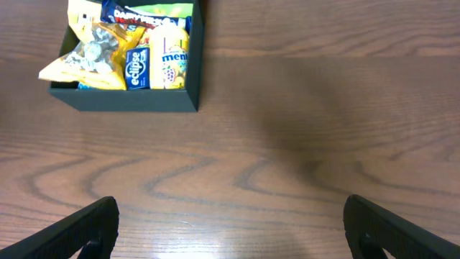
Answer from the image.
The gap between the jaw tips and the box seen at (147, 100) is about 11.1 inches.
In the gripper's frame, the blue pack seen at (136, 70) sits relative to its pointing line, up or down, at 0.2 inches up.
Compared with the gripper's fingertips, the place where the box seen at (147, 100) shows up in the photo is higher.
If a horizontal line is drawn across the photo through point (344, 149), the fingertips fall below it.
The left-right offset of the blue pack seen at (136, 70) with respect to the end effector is 5.4 inches left.
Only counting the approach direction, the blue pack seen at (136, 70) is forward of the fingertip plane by 10.8 inches.
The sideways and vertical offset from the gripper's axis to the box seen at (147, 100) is 4.7 inches left and 1.3 inches down.
